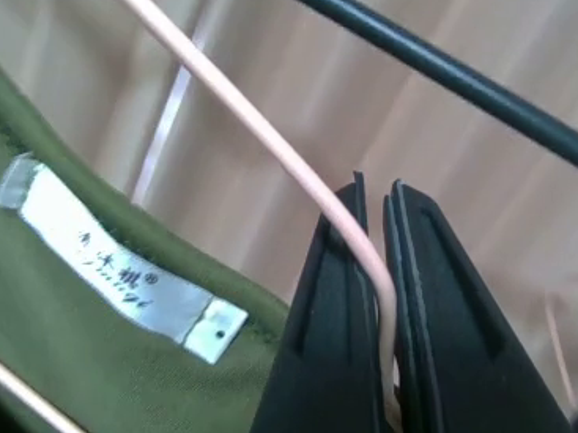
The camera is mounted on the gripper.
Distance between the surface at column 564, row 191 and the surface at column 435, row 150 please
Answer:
17.2 cm
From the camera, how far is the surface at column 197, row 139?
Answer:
73.0 cm
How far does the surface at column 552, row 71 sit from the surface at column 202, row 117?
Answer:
45.2 cm
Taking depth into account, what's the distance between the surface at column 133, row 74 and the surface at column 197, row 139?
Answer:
12.0 cm
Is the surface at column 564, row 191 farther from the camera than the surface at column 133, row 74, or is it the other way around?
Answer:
the surface at column 133, row 74
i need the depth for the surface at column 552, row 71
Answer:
57.5 cm
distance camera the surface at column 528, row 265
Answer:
66.9 cm
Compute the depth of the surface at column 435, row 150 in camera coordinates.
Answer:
65.1 cm
